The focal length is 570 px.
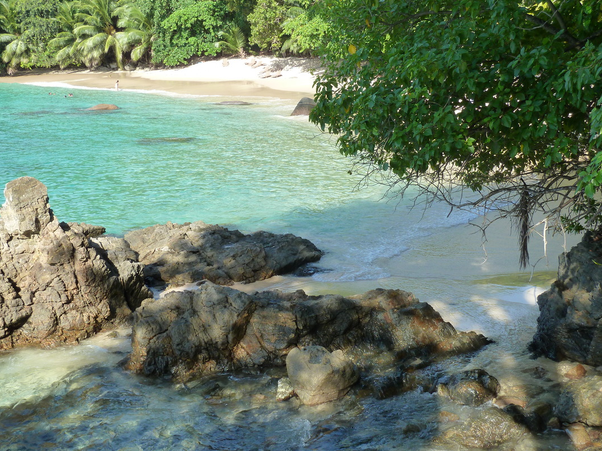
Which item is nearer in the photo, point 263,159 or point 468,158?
point 468,158

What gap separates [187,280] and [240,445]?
4323mm

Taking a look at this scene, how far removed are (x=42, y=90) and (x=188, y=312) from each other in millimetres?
41286

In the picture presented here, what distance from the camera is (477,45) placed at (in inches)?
192

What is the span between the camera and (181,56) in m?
41.6

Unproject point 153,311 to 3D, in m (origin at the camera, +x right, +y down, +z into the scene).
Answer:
(-1.66, 0.97, 6.34)

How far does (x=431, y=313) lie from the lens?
645 centimetres

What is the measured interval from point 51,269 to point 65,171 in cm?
1267

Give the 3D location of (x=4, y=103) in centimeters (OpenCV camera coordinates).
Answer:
(-1884, -777, 3576)

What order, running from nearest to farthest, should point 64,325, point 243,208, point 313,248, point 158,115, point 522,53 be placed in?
point 522,53
point 64,325
point 313,248
point 243,208
point 158,115

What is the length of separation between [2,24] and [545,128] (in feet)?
188

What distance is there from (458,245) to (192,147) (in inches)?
537

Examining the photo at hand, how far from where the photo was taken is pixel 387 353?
6158 millimetres

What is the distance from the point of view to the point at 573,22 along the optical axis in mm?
5074

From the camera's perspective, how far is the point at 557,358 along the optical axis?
18.5 ft

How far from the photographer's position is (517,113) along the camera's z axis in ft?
15.8

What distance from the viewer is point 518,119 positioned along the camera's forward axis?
482 centimetres

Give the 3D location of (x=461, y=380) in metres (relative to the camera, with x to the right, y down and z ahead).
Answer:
(1.50, 1.44, 5.27)

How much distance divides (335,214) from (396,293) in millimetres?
6963

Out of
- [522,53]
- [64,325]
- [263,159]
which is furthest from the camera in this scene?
[263,159]

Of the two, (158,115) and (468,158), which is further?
(158,115)

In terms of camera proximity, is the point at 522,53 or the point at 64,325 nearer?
the point at 522,53

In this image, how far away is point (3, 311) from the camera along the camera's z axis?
7.05 m
